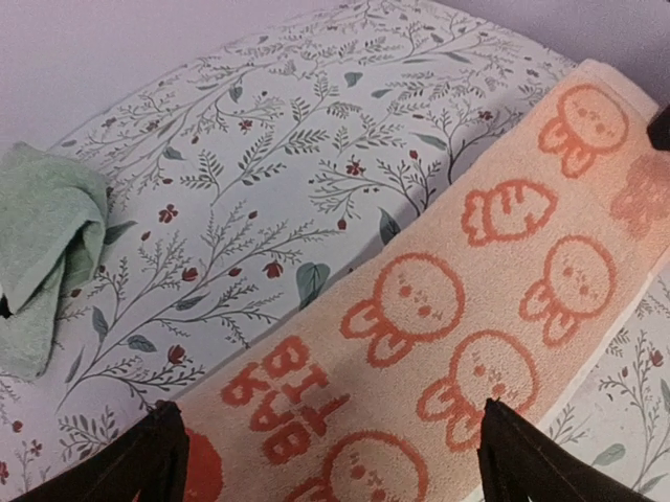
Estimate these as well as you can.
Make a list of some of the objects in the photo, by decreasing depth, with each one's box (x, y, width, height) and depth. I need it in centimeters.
- green cloth: [0, 143, 107, 238], 20.8 cm
- orange bunny towel: [180, 62, 490, 440], 17.9 cm

